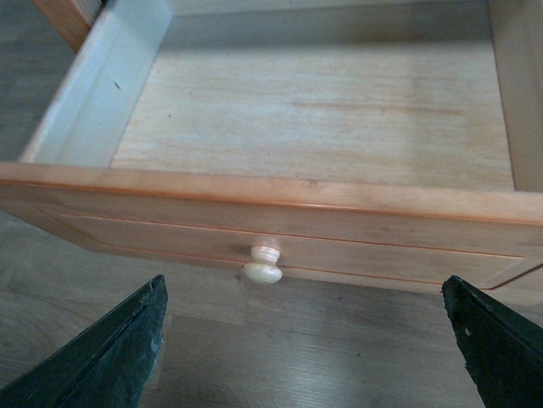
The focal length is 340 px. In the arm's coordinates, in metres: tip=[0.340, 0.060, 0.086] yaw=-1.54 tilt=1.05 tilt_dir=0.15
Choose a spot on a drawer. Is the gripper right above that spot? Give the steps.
Drawer: pixel (382, 204)
Spot straight below the gripper: (336, 375)
Offset right in the image ≈ 0.032 m
Offset up in the image ≈ 0.040 m
Image right, in the arm's axes = (cos(yaw), sin(yaw)) = (cos(-1.54), sin(-1.54)) = (0.031, -1.000)
Image up, in the arm's axes = (-sin(yaw), cos(yaw)) = (1.000, 0.031)
Move = offset right × image right + offset up × image up = 0.032 × (0.031, -1.000) + 0.040 × (1.000, 0.031) = (0.041, -0.031) m
Target = tip + move = (0.340, 0.060) + (0.041, -0.031) = (0.381, 0.029) m
Distance to move = √(0.041² + (-0.031)²) = 0.051 m
Lined up (within 0.02 m)? 0.051 ≥ 0.02, so no
